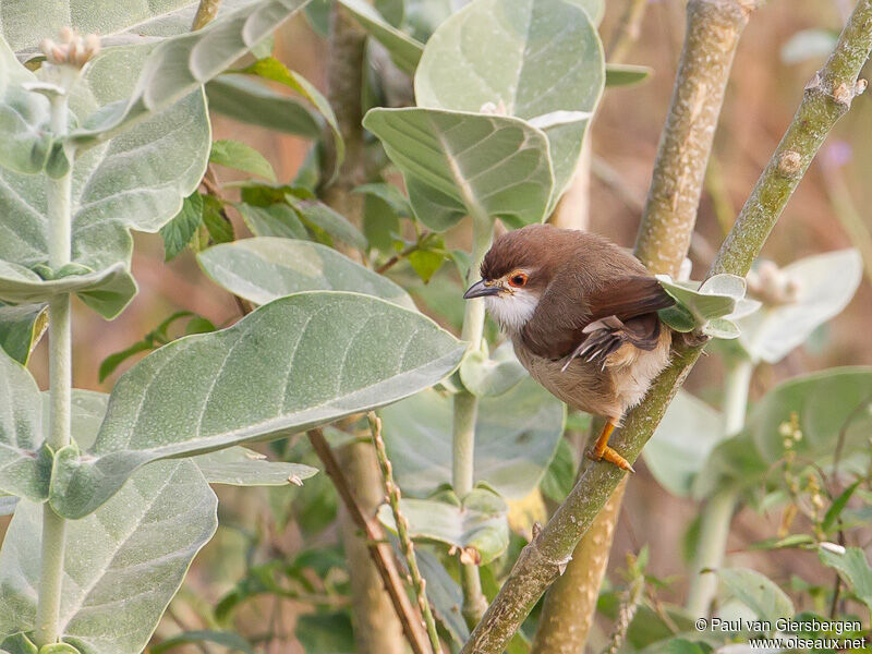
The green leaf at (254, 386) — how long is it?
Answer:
13.8 centimeters
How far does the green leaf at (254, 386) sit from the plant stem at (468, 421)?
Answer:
14.0 centimeters
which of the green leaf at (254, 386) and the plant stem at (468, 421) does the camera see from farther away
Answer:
the plant stem
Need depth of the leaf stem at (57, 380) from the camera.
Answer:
49.0 centimeters
